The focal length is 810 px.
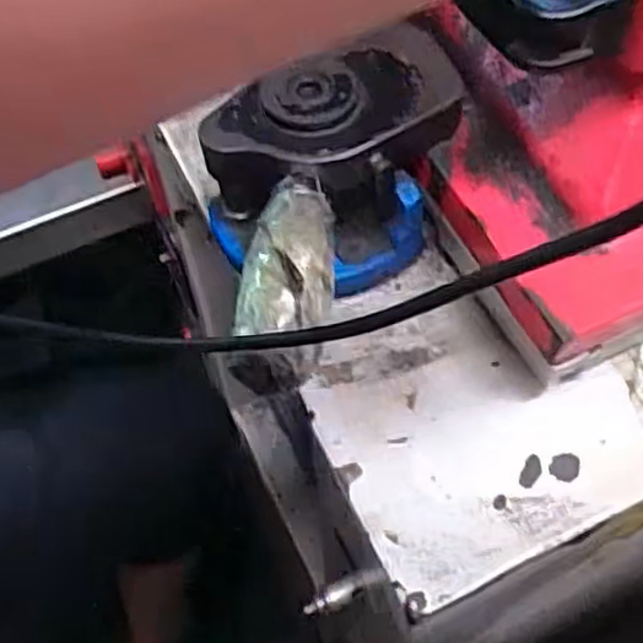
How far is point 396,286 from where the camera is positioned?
0.380 meters

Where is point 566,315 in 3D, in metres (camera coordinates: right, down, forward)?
(0.096, -0.002, 0.316)

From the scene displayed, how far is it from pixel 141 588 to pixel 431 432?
67.1 cm

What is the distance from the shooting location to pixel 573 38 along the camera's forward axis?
29.2 cm

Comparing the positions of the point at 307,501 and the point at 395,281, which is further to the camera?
the point at 307,501

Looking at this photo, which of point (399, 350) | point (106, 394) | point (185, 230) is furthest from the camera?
point (106, 394)

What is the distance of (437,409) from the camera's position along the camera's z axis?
0.346 meters

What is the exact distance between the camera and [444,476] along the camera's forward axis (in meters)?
0.328

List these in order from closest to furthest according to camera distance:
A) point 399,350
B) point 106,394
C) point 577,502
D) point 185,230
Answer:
1. point 577,502
2. point 399,350
3. point 185,230
4. point 106,394

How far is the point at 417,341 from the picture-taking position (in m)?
0.364

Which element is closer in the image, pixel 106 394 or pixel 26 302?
pixel 26 302

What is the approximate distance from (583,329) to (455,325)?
0.066 metres

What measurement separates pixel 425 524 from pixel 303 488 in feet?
1.529

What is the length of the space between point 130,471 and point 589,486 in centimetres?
57.3

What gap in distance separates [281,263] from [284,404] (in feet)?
1.521

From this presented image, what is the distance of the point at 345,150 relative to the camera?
0.335 metres

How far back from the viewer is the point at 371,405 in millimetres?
347

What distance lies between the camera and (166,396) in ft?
2.518

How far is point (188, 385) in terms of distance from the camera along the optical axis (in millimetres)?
769

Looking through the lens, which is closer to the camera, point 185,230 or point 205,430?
point 185,230

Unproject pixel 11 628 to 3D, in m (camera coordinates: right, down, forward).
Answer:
(-0.347, 0.345, 0.905)

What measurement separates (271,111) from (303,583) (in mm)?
706

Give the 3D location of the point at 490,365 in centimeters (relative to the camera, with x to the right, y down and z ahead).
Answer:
(7.5, 1.9, 35.7)
